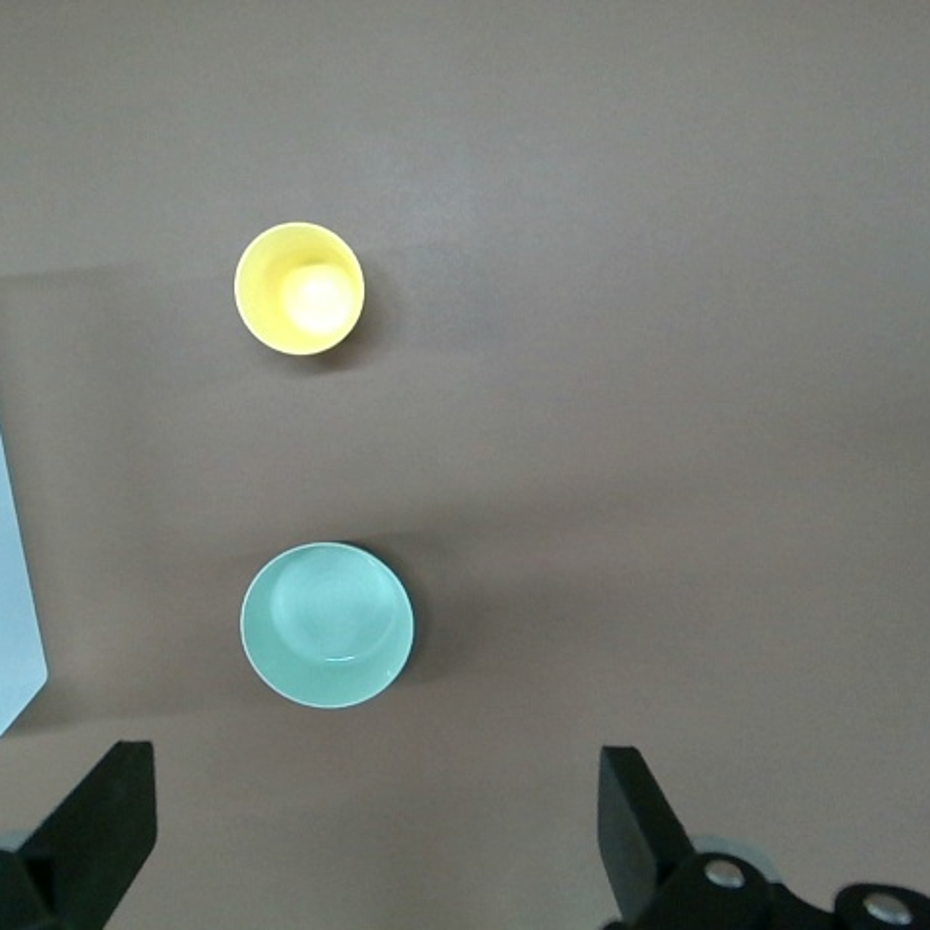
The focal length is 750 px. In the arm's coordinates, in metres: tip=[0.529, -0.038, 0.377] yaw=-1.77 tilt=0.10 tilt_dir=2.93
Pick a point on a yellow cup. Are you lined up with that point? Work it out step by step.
Yellow cup: at (299, 289)
Going straight down, the gripper lands at: (414, 457)
Gap right in the image: about -0.076 m
Gap up in the image: about 0.119 m
Image right, in the arm's axes = (cos(yaw), sin(yaw)) = (cos(-1.77), sin(-1.77)) = (-0.198, -0.980)
Image up, in the arm's axes = (-sin(yaw), cos(yaw)) = (0.980, -0.198)
Move = gap right * image right + gap up * image up = -0.076 * (-0.198, -0.980) + 0.119 * (0.980, -0.198) = (0.132, 0.051) m
Goal = tip + move = (0.529, -0.038) + (0.132, 0.051) = (0.661, 0.013) m
Length of the move = sqrt(0.132^2 + 0.051^2) = 0.142 m
Lined up (within 0.02 m)? 0.142 >= 0.02, so no
